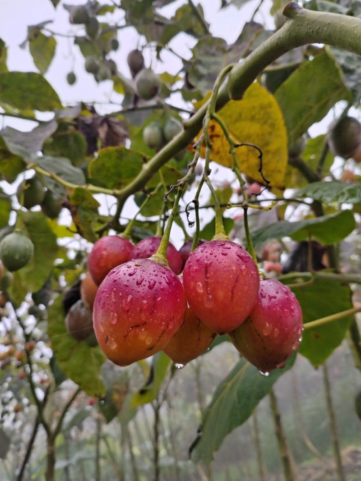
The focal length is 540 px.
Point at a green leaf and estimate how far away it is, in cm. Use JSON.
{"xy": [232, 406], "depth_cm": 50.6}
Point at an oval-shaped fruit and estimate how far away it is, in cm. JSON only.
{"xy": [138, 310], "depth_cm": 32.5}
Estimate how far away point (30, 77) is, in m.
0.662
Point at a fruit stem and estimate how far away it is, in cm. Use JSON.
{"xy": [167, 232], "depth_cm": 35.5}
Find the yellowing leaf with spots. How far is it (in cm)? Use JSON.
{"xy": [256, 131], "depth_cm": 52.0}
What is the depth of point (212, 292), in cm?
33.5
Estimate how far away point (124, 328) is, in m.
0.326
